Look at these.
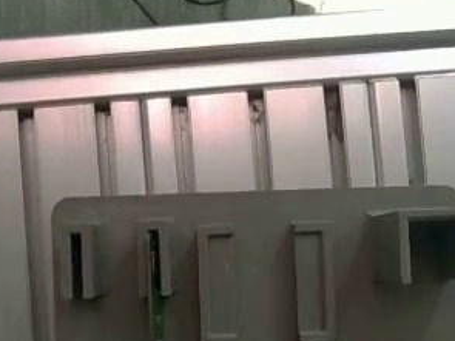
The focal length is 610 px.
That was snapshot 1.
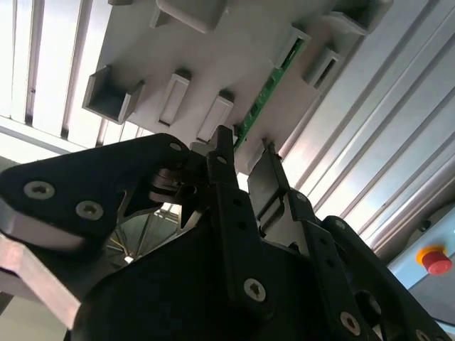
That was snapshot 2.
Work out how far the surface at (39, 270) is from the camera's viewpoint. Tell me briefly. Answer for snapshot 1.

Approximately 12.0 in.

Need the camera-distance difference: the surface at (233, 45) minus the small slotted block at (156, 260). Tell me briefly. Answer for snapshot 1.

Depth difference is 1.7 in.

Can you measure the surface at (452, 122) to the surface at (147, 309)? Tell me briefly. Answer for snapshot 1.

approx 7.3 in

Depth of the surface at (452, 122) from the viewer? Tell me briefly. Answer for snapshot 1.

The surface at (452, 122) sits about 12.9 in away.

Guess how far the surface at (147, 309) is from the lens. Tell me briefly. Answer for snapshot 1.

11.7 in or so.

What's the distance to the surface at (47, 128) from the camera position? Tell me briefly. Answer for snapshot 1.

Around 12.4 in.

